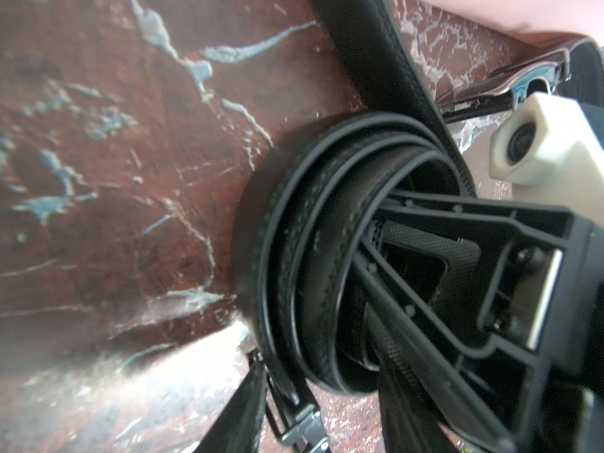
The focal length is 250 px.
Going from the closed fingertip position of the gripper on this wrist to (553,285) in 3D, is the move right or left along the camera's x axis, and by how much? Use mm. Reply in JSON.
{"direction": "right", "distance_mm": 55}

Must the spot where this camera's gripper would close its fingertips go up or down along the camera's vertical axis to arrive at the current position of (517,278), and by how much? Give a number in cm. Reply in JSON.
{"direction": "up", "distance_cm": 3.6}

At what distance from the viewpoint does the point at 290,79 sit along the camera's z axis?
0.331 ft

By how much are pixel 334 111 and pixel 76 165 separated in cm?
9.2

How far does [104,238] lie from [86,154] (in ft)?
0.077

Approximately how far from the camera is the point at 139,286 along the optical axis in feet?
0.301

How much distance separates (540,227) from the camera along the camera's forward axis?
6.9 cm

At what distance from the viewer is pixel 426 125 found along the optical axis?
109 mm

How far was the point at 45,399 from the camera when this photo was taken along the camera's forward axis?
0.282ft

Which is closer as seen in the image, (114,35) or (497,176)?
(114,35)

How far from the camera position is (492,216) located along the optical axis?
71 millimetres

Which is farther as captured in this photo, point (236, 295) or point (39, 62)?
point (236, 295)

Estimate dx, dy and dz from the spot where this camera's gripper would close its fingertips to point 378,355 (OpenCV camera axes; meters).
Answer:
(0.019, -0.007, -0.006)

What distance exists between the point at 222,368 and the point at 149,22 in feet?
0.392

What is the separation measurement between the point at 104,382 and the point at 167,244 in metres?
0.048

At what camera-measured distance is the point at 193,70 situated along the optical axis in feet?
0.279

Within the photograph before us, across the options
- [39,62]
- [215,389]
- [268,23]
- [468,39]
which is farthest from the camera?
[468,39]

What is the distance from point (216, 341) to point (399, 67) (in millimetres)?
127

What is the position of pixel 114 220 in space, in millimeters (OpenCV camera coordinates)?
(-58, -2, 84)

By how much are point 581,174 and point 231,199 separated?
5.47 inches

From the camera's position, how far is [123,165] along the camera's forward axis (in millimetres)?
82

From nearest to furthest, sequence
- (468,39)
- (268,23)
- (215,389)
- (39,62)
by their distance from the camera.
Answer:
1. (39,62)
2. (268,23)
3. (215,389)
4. (468,39)

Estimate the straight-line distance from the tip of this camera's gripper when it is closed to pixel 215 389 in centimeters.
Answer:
5.3

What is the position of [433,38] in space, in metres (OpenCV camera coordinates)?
(0.073, -0.097, 0.134)

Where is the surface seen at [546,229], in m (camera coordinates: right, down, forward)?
(0.072, 0.001, 0.068)

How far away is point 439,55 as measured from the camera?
0.139 meters

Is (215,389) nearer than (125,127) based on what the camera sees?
No
